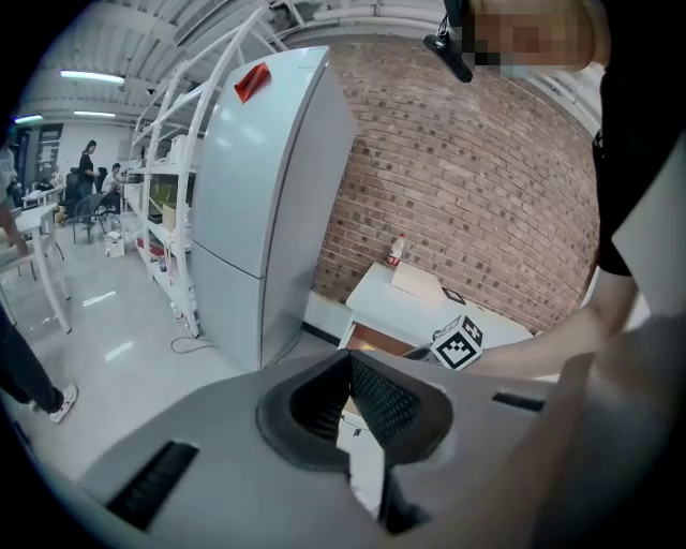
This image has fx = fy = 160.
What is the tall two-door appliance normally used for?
Keeping food and drinks cold

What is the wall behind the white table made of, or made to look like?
Reddish-brown brick

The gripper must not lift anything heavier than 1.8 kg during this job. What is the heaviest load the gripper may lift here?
1.8 kg

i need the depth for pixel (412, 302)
62.6 centimeters.

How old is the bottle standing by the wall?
Can't tell from the photo

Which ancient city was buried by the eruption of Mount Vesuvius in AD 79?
Pompeii was buried by that eruption, along with nearby towns such as Herculaneum.

